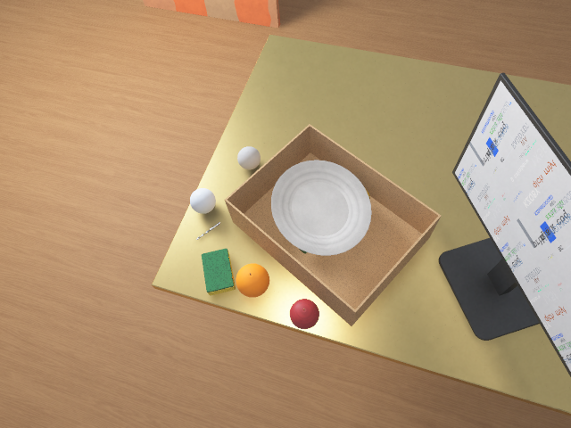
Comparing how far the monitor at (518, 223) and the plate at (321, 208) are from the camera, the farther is the plate.
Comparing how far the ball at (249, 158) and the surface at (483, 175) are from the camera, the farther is the ball at (249, 158).
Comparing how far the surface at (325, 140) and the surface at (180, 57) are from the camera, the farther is the surface at (180, 57).
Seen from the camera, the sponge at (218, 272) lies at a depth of 41.7 in.
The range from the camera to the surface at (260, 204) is 46.0 in.
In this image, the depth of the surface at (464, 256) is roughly 41.6 in.
